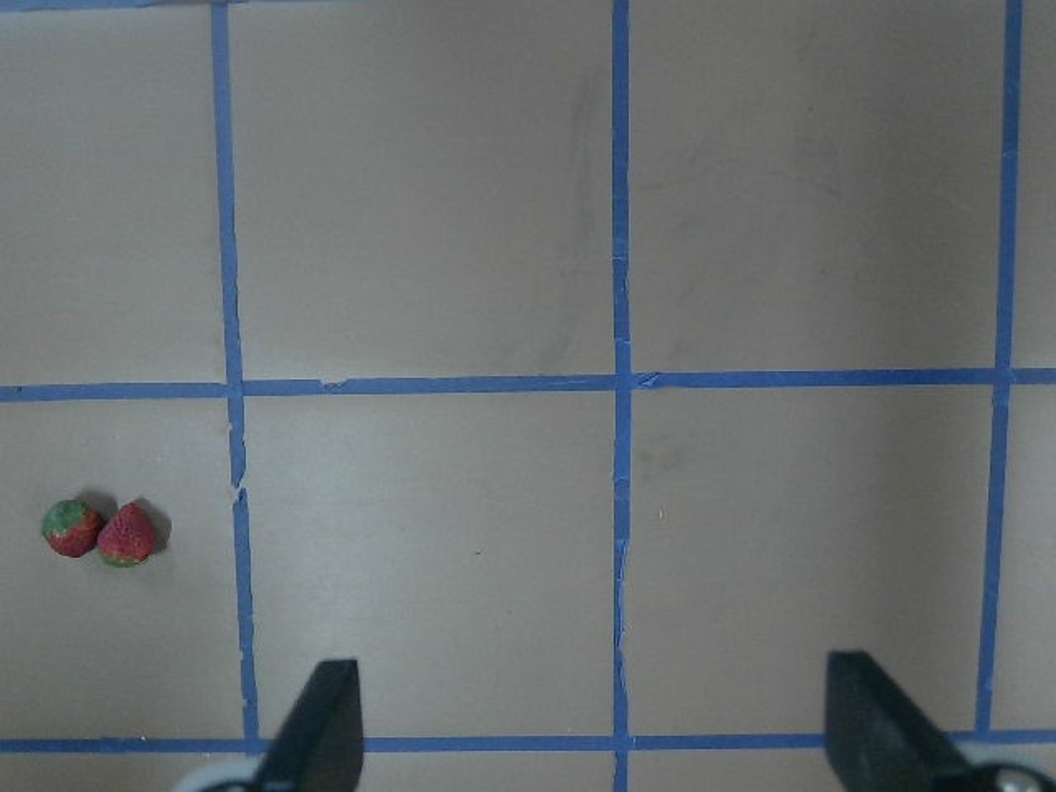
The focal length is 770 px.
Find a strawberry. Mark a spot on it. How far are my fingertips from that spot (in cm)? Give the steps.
Where the fingertips would meet: at (588, 674), depth ≈ 16.0 cm
Strawberry: at (126, 540), depth ≈ 46.5 cm
Ahead = object depth - fingertip depth = 46.5 - 16.0 = 30.5 cm
Right of the fingertips ≈ -25.8 cm
Down from the fingertips ≈ 2.8 cm
Distance = √(ahead² + right² + down²) = √(30.5² + (-25.8)² + 2.8²) = 40.0 cm
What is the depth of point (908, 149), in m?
0.465
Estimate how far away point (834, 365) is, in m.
0.477
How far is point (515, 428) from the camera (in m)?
0.482
